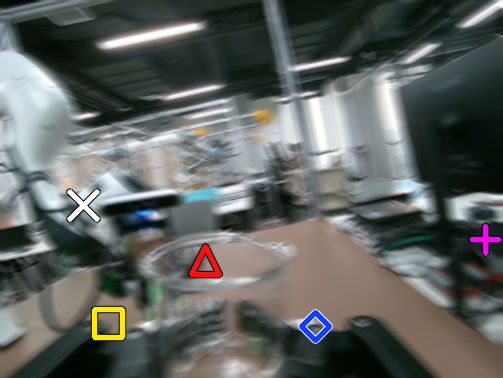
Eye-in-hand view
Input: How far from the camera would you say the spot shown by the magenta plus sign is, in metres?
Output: 0.678
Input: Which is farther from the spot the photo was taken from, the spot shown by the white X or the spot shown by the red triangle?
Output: spot shown by the white X
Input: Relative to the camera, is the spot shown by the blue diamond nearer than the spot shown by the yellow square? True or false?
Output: true
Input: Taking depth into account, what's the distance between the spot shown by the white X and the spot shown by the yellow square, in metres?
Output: 0.423
